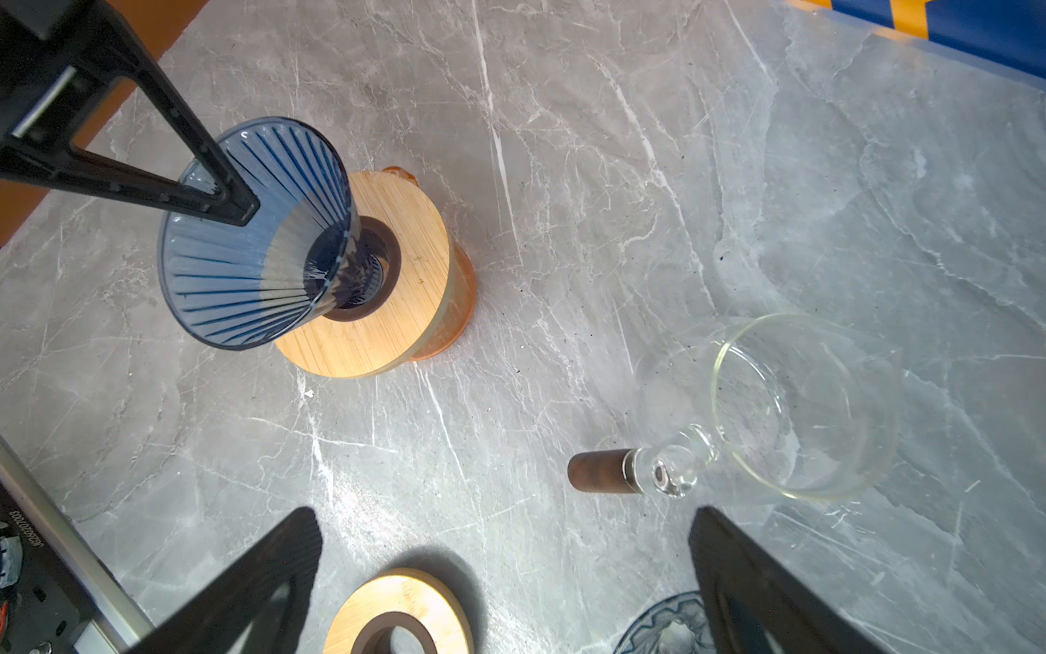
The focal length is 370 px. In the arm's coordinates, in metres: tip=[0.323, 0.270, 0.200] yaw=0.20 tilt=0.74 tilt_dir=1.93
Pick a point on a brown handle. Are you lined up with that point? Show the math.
Brown handle: at (597, 471)
Going straight down, the gripper lands at: (543, 458)
Offset right in the image: about 0.034 m
Offset up in the image: about -0.001 m
Image right, in the arm's axes = (cos(yaw), sin(yaw)) = (cos(0.20), sin(0.20)) = (0.980, 0.199)
Image up, in the arm's axes = (-sin(yaw), cos(yaw)) = (-0.199, 0.980)
Move = offset right * image right + offset up * image up = 0.034 * (0.980, 0.199) + (-0.001) * (-0.199, 0.980) = (0.034, 0.006) m
New position = tip + move = (0.323, 0.270) + (0.034, 0.006) = (0.357, 0.276) m
Distance to move = sqrt(0.034^2 + 0.006^2) = 0.035 m
Lined up (within 0.02 m)? 0.035 >= 0.02, so no
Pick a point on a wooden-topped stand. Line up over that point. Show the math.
Wooden-topped stand: at (357, 341)
Going straight down, the gripper lands at: (543, 458)
Offset right in the image: about -0.097 m
Offset up in the image: about 0.066 m
Image right, in the arm's axes = (cos(yaw), sin(yaw)) = (cos(0.20), sin(0.20)) = (0.980, 0.199)
Image up, in the arm's axes = (-sin(yaw), cos(yaw)) = (-0.199, 0.980)
Move = offset right * image right + offset up * image up = -0.097 * (0.980, 0.199) + 0.066 * (-0.199, 0.980) = (-0.108, 0.045) m
New position = tip + move = (0.323, 0.270) + (-0.108, 0.045) = (0.215, 0.315) m
Distance to move = sqrt((-0.108)^2 + 0.045^2) = 0.117 m
Lined up before moving (within 0.02 m)? 0.117 >= 0.02, so no
